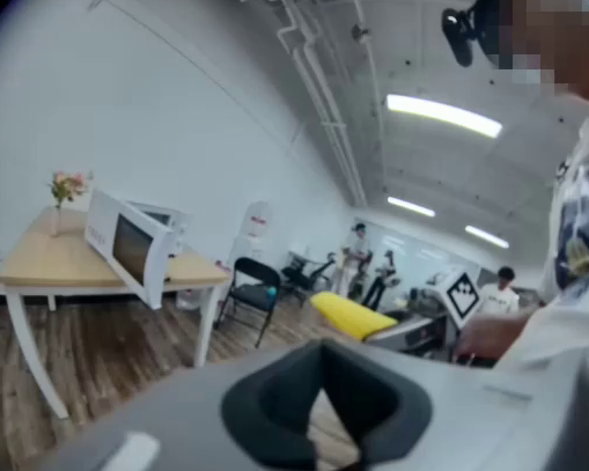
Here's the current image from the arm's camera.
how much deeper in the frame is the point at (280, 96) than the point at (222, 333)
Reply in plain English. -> By about 1.8 ft.
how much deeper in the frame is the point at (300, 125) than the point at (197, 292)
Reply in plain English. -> By about 2.6 ft.
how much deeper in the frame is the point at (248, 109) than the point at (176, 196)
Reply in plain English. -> By about 0.9 ft.
